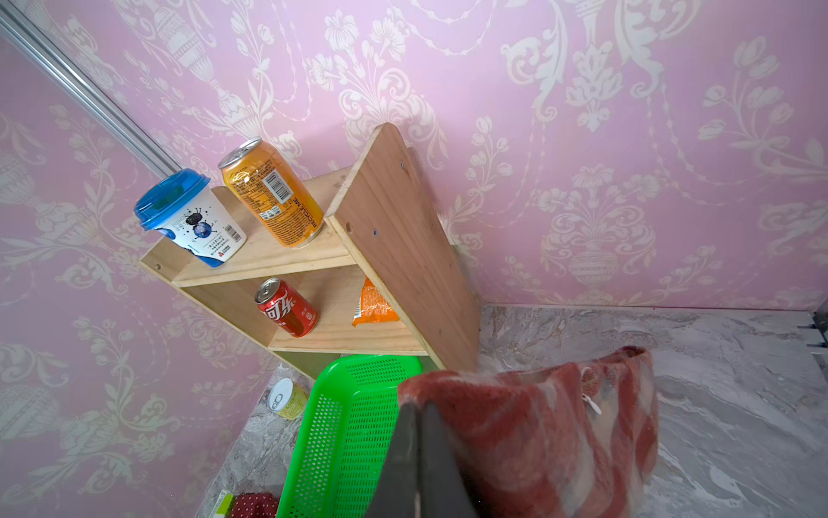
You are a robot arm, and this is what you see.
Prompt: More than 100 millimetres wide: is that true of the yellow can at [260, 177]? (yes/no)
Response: No

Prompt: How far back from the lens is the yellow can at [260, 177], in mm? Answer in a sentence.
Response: Along the camera's viewing axis, the yellow can at [260, 177] is 309 millimetres out.

